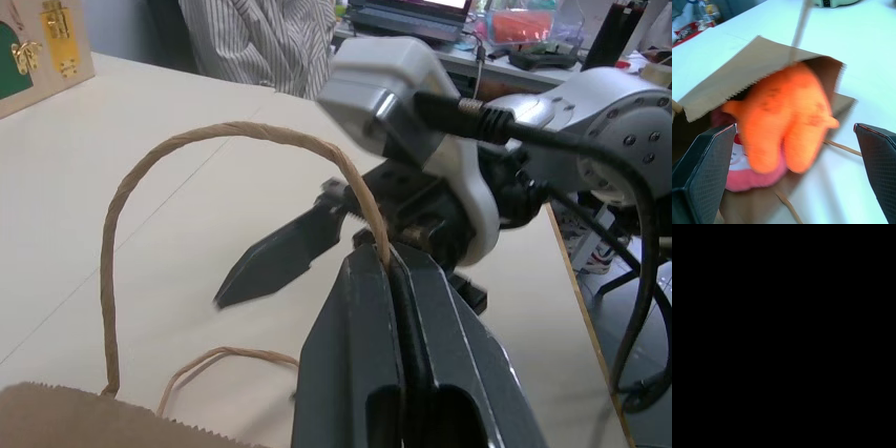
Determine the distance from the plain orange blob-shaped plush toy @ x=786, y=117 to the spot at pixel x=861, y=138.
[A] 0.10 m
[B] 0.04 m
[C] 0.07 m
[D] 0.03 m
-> C
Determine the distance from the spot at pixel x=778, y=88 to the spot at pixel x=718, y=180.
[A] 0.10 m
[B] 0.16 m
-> A
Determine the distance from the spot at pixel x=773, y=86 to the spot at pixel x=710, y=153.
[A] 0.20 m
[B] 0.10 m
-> B
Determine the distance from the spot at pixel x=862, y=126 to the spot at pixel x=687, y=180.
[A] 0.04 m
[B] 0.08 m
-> B
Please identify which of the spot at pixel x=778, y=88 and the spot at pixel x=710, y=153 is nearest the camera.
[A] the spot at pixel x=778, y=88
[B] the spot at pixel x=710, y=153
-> B
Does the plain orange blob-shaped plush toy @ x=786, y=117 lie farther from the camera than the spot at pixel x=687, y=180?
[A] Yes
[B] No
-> A
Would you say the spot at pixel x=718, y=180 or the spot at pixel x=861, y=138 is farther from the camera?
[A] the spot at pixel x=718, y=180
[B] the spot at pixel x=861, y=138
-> B
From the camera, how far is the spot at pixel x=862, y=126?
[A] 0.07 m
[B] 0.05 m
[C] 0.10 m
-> C
